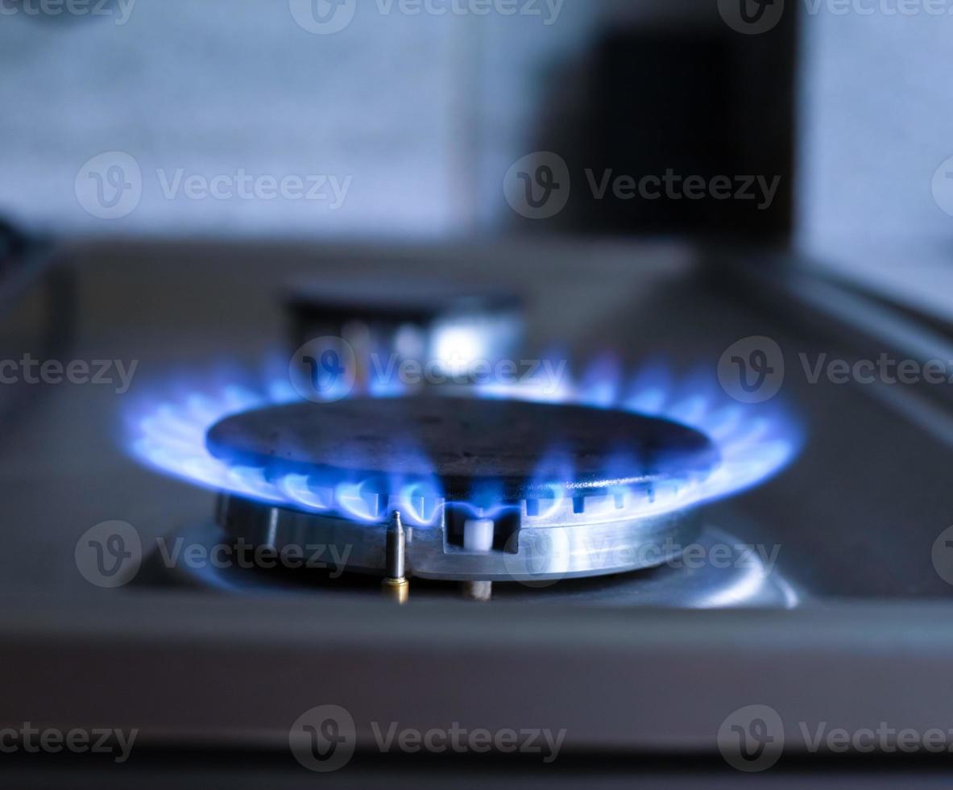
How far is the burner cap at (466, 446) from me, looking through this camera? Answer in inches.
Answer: about 10.8 inches
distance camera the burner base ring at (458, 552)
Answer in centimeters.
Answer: about 24.7 centimeters
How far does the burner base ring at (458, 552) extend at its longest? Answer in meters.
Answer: about 0.063 meters
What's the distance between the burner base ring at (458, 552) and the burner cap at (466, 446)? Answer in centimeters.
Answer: about 3.0 centimeters
